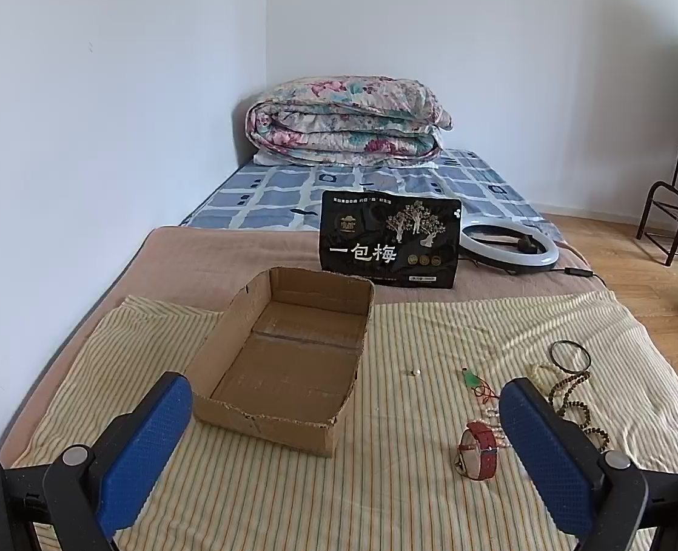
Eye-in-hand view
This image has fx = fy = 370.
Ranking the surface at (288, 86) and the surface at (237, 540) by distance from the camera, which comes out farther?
The surface at (288, 86).
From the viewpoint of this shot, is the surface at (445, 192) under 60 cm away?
No.
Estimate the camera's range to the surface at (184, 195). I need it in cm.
91.6 cm.
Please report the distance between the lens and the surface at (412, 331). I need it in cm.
52.9 cm.
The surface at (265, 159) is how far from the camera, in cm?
131.8 cm.
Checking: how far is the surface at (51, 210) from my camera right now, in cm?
44.0 cm.
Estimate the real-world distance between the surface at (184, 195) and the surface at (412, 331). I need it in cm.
70.6 cm.
